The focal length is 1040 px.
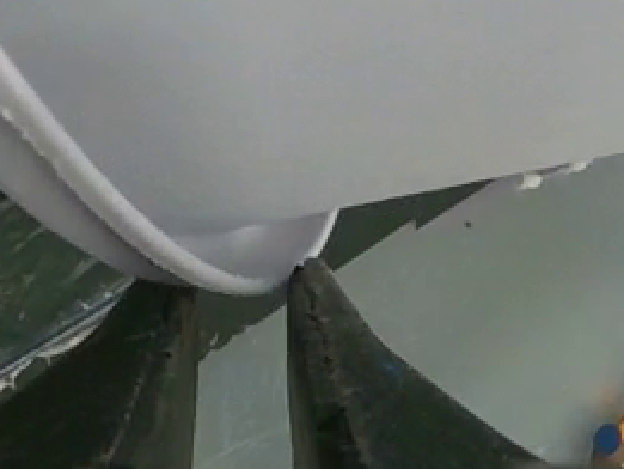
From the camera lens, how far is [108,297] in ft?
1.181

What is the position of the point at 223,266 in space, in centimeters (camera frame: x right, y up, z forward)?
(-1.2, -0.4, 13.5)

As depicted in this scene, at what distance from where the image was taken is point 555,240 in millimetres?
581

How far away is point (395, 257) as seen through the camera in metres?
0.475

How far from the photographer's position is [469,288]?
53.9 centimetres

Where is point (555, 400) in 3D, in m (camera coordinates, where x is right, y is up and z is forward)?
(0.161, -0.109, 0.706)

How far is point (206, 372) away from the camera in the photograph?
0.420m

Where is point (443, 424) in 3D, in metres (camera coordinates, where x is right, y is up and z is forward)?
(0.011, -0.015, 0.086)

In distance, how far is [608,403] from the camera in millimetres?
780

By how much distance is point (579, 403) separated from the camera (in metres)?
0.736

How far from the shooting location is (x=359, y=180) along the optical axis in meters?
0.136

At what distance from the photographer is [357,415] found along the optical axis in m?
0.088
